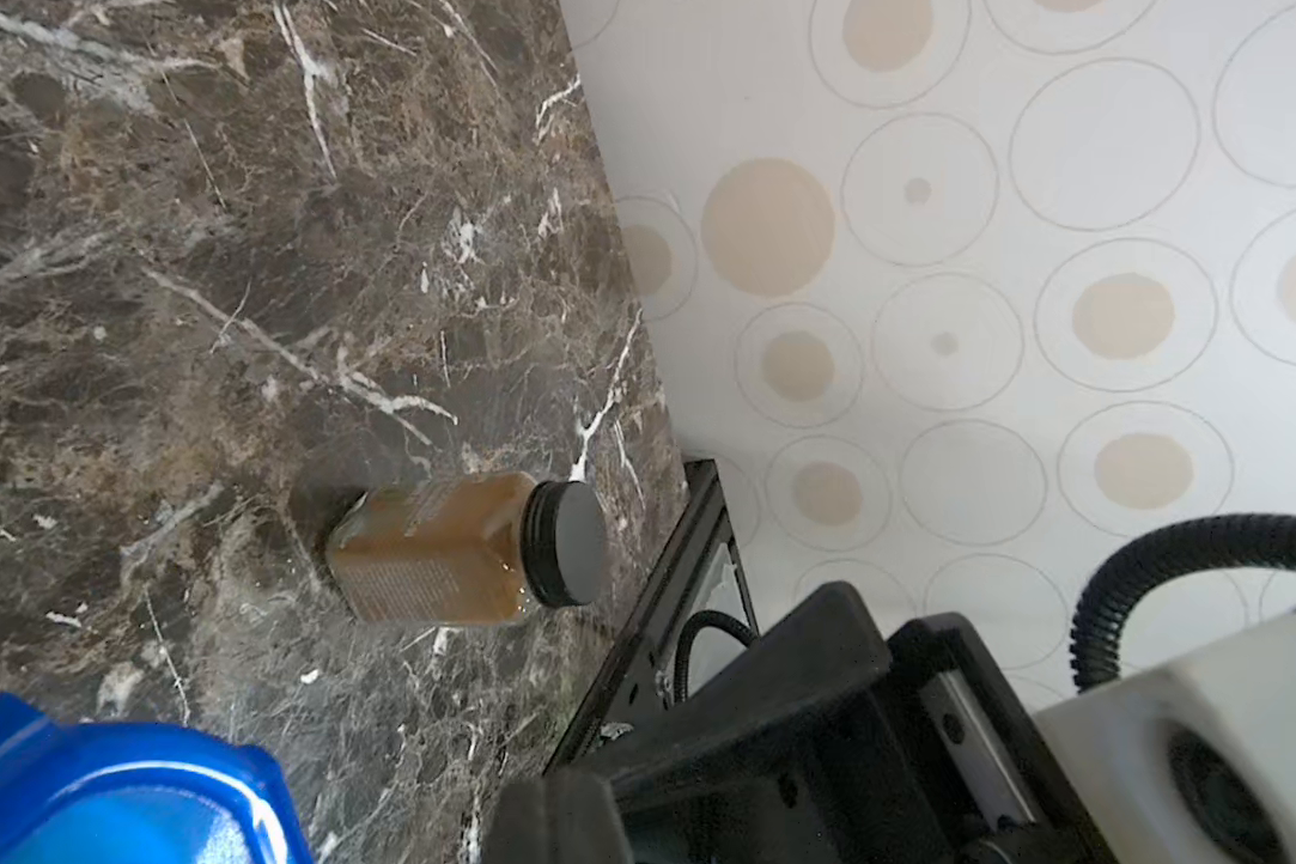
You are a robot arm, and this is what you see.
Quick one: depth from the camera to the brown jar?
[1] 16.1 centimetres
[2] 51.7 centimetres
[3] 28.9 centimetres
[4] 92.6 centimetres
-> [3] 28.9 centimetres
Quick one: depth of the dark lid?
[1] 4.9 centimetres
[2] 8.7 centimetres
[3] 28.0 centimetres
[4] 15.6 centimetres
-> [3] 28.0 centimetres
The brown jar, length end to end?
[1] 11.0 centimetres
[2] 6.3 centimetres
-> [1] 11.0 centimetres
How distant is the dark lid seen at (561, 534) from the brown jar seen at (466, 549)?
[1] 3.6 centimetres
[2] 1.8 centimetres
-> [1] 3.6 centimetres
